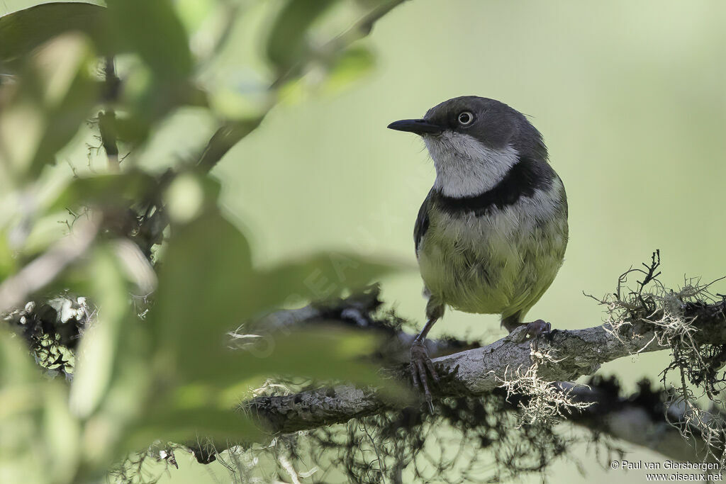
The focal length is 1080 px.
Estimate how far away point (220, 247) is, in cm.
9.6
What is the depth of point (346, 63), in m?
0.10
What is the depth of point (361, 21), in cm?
10.1
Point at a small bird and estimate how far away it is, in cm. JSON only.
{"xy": [486, 217], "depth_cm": 22.3}
